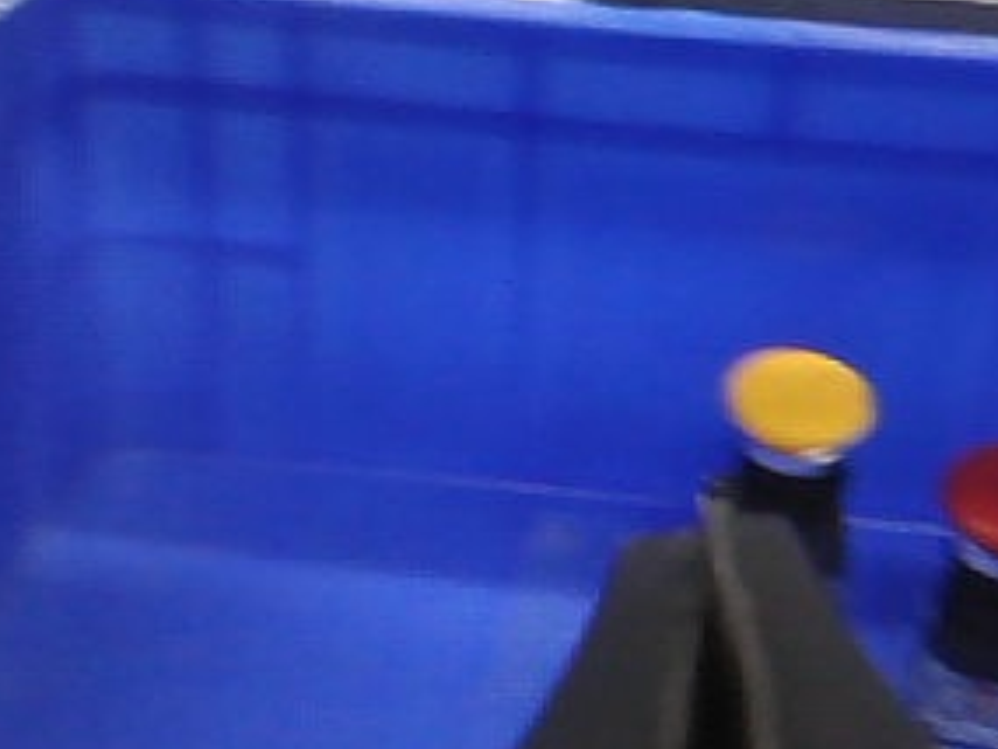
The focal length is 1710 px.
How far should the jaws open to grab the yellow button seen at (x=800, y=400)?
Approx. 3.6cm.
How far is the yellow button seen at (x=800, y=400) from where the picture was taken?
Approx. 41.8cm.
